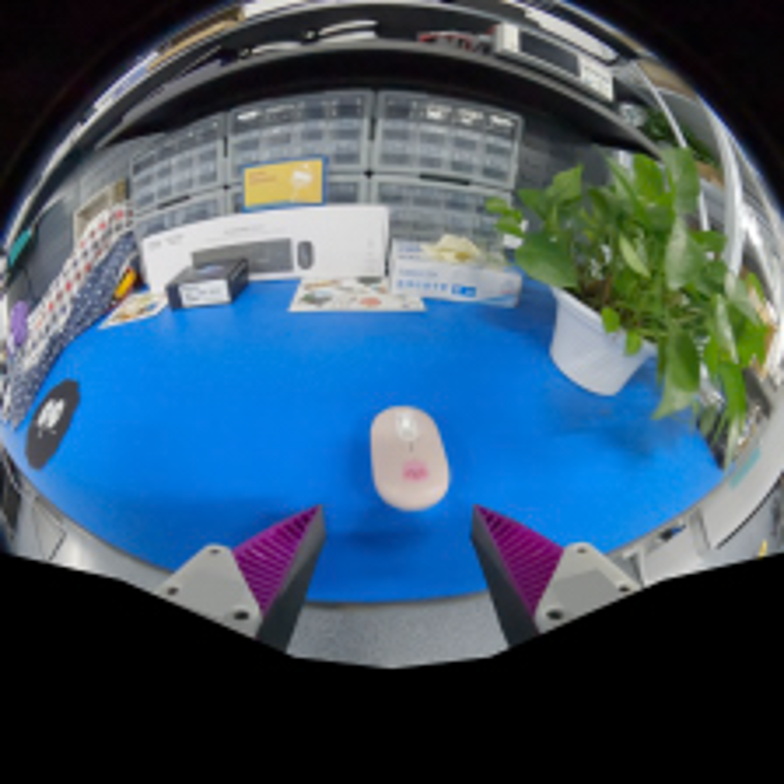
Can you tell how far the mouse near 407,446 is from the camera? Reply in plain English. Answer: It's 23.6 cm away.
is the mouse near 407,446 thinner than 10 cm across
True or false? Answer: true
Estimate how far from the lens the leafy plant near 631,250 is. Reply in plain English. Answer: About 18.1 cm from the camera.
